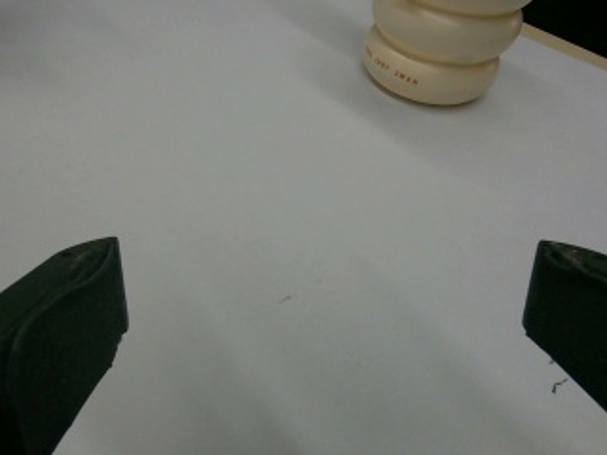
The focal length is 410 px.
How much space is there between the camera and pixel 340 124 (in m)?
0.280

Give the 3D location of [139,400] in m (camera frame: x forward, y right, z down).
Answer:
(0.152, -0.062, 0.065)

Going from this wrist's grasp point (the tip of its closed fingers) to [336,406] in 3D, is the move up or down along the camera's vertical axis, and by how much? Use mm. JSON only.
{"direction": "down", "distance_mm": 63}

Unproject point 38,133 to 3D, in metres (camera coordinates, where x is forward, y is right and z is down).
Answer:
(0.239, -0.158, -0.056)

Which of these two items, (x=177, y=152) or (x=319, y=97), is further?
(x=319, y=97)

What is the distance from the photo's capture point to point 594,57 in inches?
17.69

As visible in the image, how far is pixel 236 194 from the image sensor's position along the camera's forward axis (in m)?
0.226

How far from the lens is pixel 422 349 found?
0.592 ft

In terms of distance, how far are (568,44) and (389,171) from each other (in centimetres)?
36.2

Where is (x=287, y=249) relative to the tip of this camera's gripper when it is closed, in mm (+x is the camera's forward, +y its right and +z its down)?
(94, -13, 5)

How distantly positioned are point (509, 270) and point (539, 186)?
0.078 m

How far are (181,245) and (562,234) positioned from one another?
0.209 metres

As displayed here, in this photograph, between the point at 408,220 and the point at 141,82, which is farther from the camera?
the point at 141,82

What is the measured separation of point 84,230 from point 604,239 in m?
0.281

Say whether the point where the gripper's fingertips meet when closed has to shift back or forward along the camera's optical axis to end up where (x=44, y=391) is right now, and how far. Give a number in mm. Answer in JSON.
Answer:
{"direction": "back", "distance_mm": 55}

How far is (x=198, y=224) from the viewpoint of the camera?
209mm

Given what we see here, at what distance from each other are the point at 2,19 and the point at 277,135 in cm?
25.4

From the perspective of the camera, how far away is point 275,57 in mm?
328

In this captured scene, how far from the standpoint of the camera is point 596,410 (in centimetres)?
17.3

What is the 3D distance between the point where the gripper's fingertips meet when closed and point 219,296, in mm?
87

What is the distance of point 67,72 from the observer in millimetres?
282

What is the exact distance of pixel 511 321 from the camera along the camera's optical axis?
19.6 centimetres

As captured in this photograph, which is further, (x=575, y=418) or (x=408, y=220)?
(x=408, y=220)

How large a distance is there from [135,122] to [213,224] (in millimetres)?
99

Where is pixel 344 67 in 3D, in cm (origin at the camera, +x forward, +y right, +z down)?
(33.0, 3.2, -12.8)

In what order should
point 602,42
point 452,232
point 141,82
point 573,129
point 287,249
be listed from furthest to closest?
point 602,42 → point 573,129 → point 141,82 → point 452,232 → point 287,249

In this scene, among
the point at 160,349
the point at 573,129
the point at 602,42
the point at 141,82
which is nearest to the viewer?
the point at 160,349
